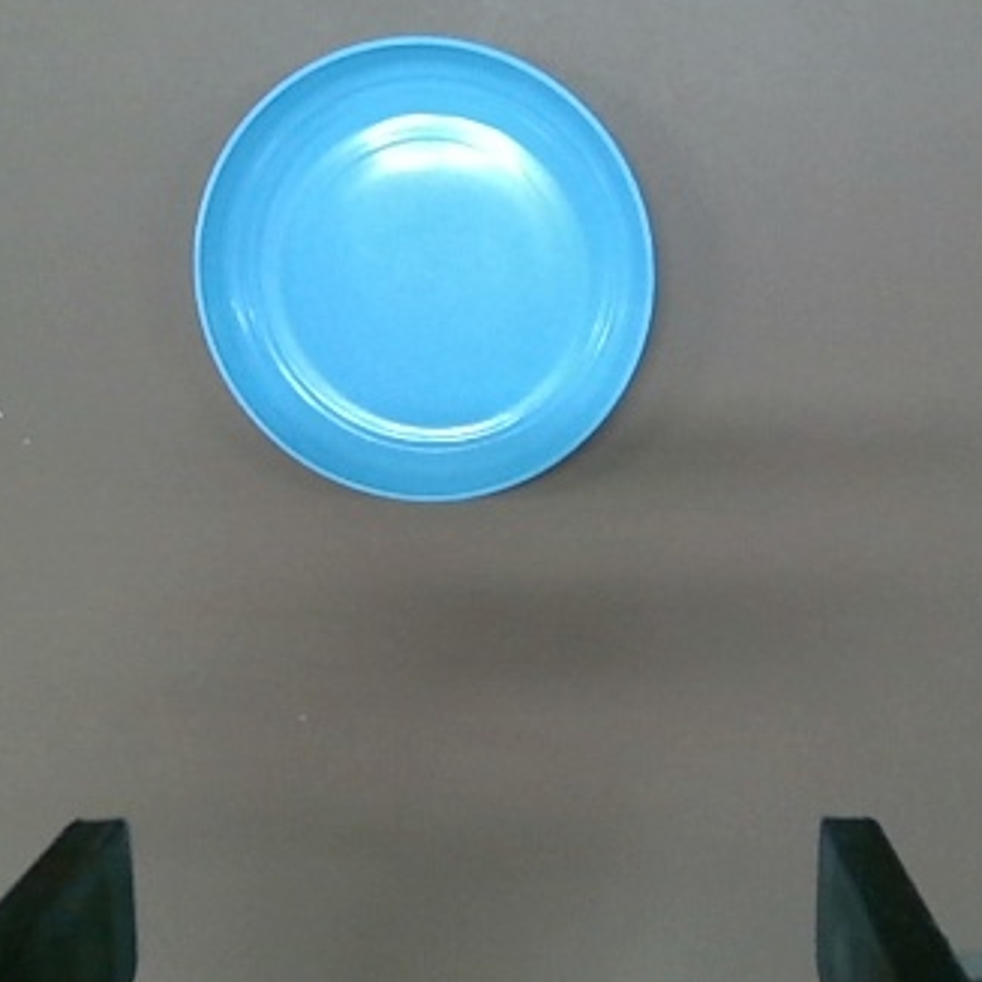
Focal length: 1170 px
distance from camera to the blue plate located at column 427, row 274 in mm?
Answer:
514 mm
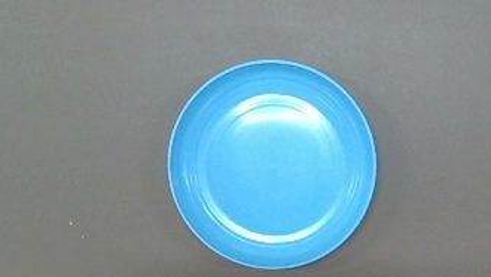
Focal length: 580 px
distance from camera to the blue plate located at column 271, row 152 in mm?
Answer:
562 mm
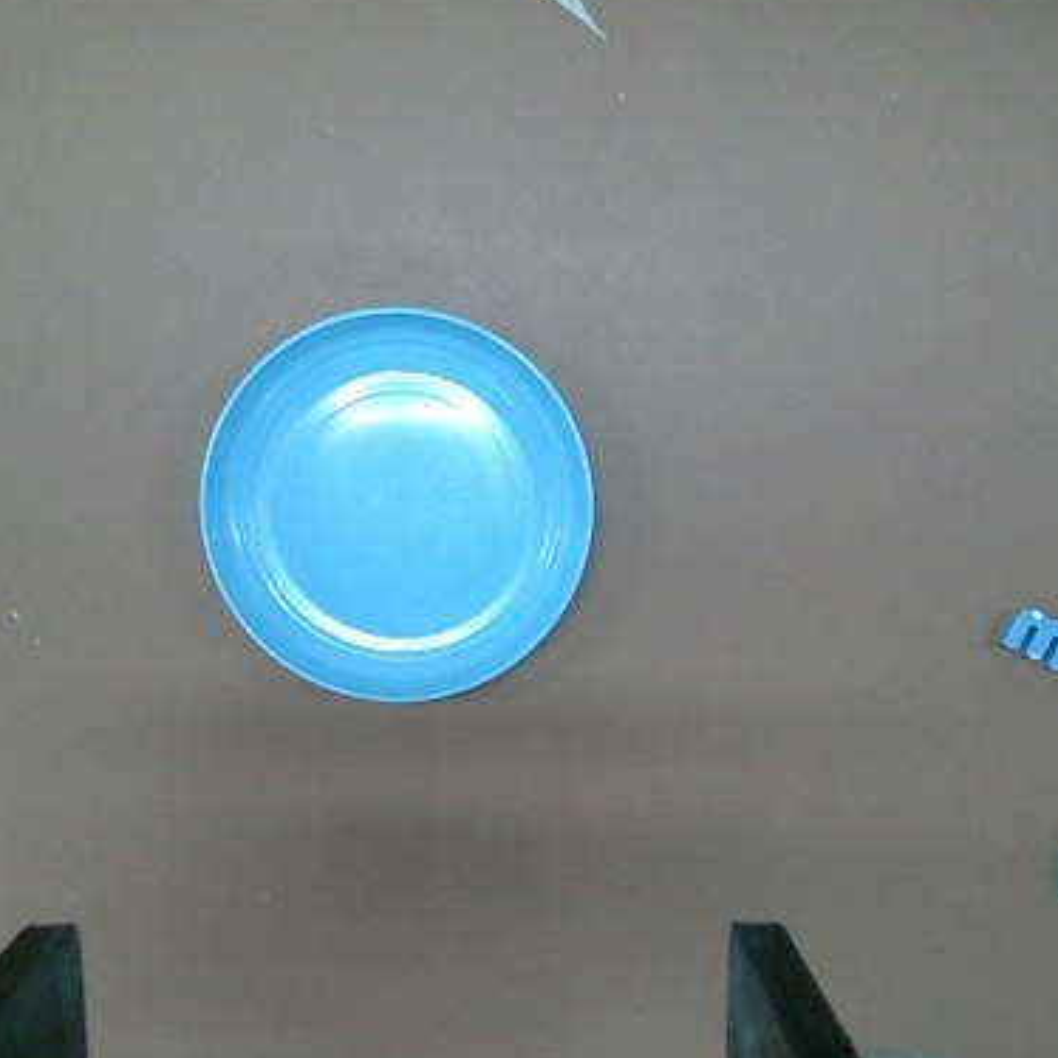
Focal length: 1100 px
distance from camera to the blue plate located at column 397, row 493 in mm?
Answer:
567 mm
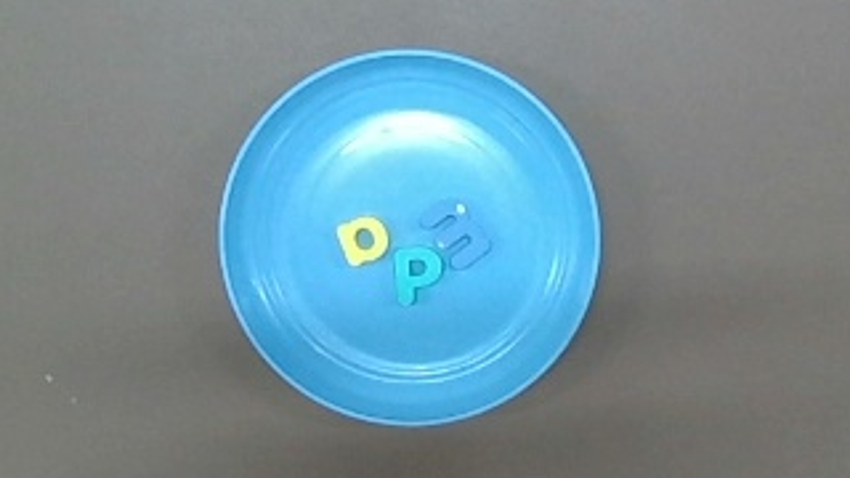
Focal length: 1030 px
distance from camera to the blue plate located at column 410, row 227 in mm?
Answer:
554 mm
